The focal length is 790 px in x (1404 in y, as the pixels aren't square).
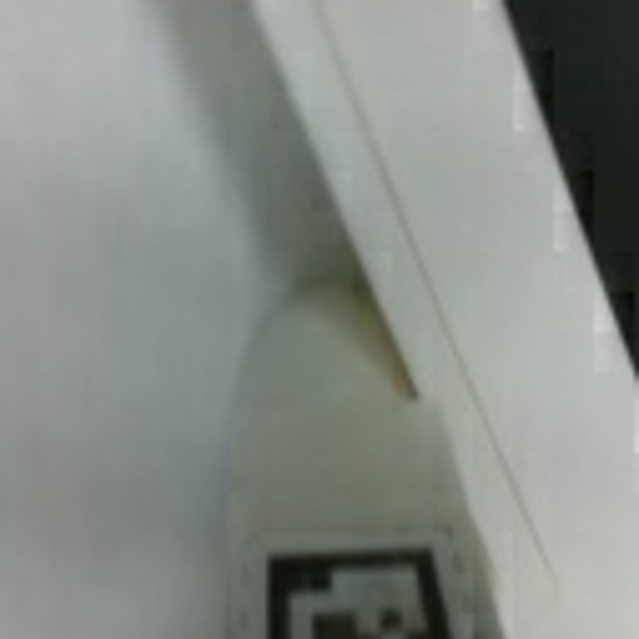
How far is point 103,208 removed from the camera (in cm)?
13.6

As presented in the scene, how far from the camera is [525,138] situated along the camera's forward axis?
0.114m

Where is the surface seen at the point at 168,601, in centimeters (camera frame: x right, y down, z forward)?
(-2.9, 3.0, 15.1)

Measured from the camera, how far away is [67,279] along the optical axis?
138mm

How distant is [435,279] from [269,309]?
3.7 centimetres

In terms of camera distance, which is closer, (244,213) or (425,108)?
(425,108)

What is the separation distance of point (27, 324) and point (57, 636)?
3.5 cm

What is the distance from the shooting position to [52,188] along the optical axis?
0.443ft

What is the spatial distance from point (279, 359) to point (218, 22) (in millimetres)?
33

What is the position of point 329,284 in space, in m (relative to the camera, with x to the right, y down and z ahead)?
(0.002, -0.004, 0.141)

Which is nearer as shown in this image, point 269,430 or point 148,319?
point 269,430

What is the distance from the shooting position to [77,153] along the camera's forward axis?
13.4cm

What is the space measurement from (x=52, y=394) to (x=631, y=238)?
10.7 centimetres

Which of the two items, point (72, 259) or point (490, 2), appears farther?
point (72, 259)

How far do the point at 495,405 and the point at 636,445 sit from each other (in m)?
0.024

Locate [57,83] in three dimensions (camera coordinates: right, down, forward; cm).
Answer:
(-4.3, -2.2, 13.2)

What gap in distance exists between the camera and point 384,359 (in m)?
0.126

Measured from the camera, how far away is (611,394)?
0.405 ft

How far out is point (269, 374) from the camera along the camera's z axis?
130 millimetres

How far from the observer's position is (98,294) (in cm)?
13.9
